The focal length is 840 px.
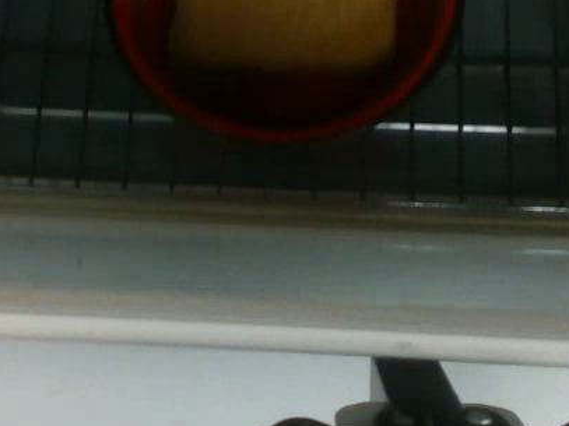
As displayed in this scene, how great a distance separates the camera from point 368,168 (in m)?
0.406

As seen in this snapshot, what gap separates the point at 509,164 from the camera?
0.402 m

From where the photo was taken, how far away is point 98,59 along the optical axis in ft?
1.398

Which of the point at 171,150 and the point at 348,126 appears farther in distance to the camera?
the point at 171,150

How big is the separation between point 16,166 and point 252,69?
12.8cm

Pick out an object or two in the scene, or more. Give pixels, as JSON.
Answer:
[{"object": "red bowl", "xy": [141, 53]}]

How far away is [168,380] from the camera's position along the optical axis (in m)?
0.417

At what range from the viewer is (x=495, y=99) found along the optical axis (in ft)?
1.351

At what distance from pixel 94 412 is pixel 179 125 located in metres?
0.149

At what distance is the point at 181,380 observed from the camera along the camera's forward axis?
417 millimetres

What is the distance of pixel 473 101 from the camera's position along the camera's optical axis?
412 mm

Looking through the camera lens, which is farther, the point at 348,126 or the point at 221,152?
the point at 221,152

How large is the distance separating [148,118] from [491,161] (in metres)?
0.167

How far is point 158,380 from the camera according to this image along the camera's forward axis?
1.370 feet

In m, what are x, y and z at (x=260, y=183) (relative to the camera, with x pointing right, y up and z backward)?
(-0.011, 0.014, -0.404)

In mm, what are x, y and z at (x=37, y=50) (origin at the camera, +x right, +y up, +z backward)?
(-124, 81, -427)

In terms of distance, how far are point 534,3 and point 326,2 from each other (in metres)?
0.126
